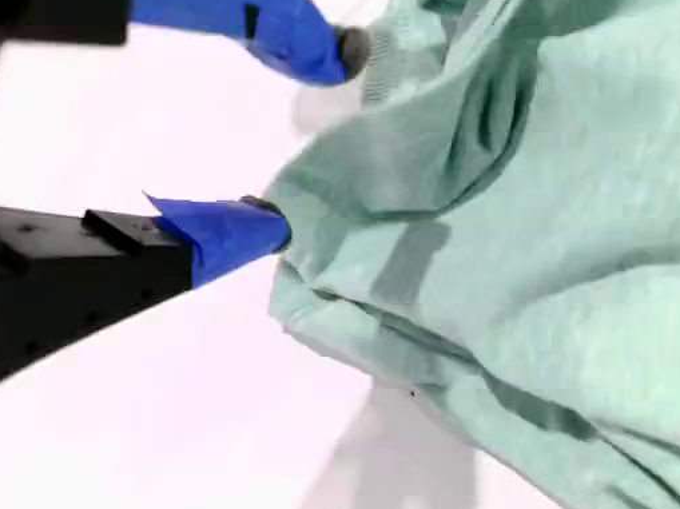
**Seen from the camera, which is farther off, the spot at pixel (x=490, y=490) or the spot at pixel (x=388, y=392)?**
the spot at pixel (x=388, y=392)

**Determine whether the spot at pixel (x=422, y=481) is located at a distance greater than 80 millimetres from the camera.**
yes

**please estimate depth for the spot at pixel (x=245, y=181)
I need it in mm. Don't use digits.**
two hundred twenty-one millimetres

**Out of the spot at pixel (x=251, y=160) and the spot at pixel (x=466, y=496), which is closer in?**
the spot at pixel (x=466, y=496)

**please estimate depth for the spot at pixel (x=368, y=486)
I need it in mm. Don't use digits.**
one hundred forty-nine millimetres

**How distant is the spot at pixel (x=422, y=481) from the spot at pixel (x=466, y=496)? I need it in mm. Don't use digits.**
twelve millimetres

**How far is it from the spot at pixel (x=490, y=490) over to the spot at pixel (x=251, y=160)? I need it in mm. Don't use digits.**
one hundred fifty millimetres

